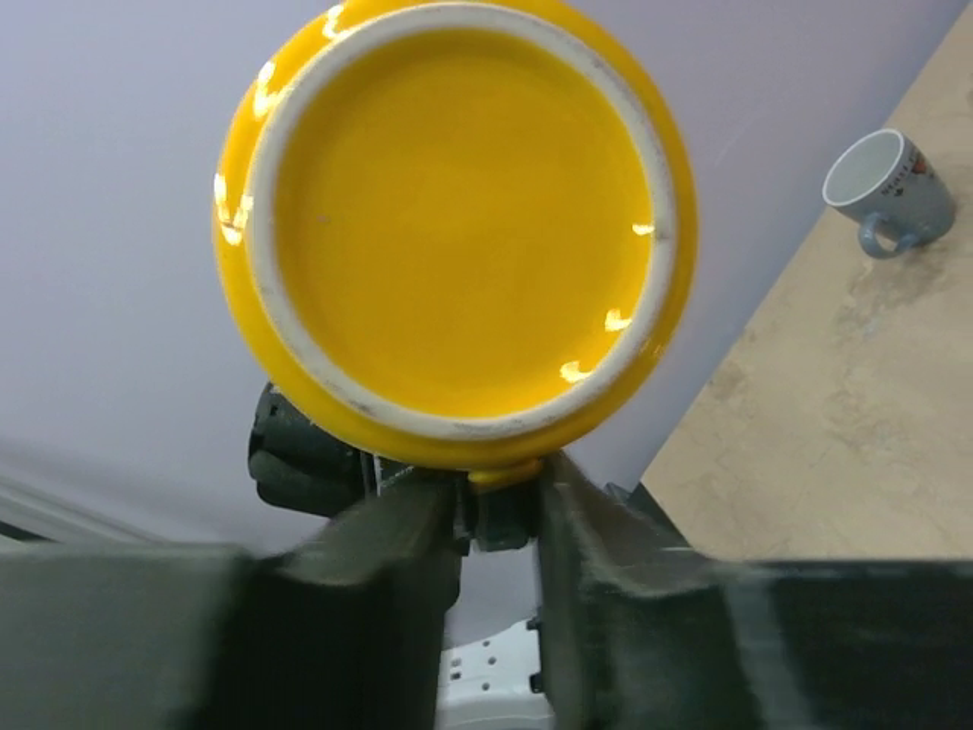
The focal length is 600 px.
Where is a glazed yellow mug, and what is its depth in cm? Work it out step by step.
Pixel: (453, 206)
Edges: (216, 234), (695, 234)
Size in pixels = 695 - 216 = 479 px
True size ≈ 8.7 cm
Depth = focal length × true size / size in pixels = 600 × 8.7 / 479 = 10.9 cm
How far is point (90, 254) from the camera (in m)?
0.586
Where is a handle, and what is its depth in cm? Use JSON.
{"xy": [867, 234], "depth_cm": 46.4}
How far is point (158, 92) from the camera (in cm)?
55.0
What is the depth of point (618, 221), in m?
0.112
